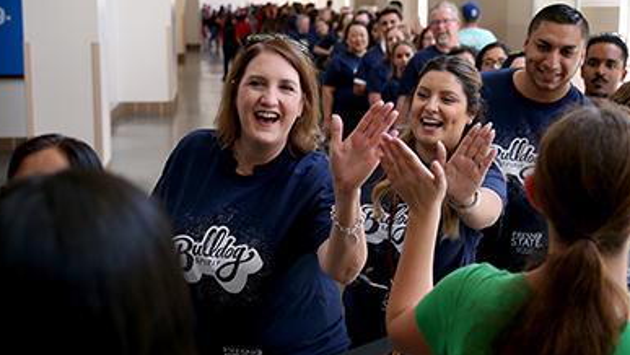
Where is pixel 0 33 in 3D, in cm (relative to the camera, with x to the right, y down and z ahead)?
(-383, -176, 987)

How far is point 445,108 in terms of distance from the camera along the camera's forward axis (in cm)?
278

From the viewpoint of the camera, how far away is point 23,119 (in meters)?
10.2

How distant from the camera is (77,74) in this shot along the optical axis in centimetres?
820

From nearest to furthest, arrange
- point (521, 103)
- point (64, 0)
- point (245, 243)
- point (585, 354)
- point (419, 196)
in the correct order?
point (585, 354) < point (419, 196) < point (245, 243) < point (521, 103) < point (64, 0)

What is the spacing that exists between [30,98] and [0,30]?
2.19 metres

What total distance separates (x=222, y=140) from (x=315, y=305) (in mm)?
530

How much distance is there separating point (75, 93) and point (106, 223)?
780 centimetres

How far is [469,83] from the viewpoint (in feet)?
9.43

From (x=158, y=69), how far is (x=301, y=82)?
12488mm

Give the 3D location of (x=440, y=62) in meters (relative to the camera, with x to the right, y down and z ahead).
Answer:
(0.44, -0.41, 2.93)

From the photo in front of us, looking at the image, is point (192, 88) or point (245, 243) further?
point (192, 88)

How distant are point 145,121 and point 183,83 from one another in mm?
6683

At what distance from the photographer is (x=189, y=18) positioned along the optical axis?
3492 cm

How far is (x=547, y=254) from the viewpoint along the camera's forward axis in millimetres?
1399

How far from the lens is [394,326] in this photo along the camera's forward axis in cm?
159

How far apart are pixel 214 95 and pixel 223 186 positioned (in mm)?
15666

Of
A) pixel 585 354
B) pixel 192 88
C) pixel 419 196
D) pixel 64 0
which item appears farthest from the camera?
pixel 192 88

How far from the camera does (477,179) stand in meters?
2.04

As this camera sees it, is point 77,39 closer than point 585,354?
No

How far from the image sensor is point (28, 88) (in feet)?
26.7

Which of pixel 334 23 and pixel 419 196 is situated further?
pixel 334 23

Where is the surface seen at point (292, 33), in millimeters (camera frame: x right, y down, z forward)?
(-403, -2525, 14389)
